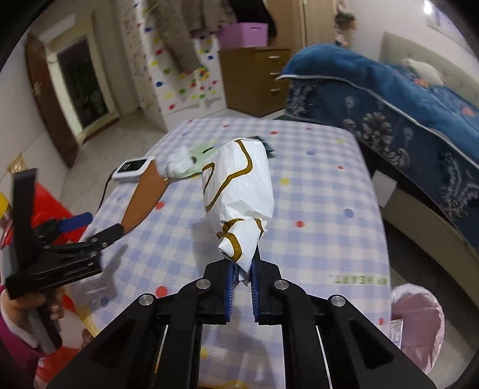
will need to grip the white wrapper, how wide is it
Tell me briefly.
About 1.9in across.
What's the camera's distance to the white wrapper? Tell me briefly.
Roughly 4.9in.
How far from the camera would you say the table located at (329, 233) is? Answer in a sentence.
I'd say 7.7in.
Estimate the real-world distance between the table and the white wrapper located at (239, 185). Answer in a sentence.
The distance is about 5.3in.
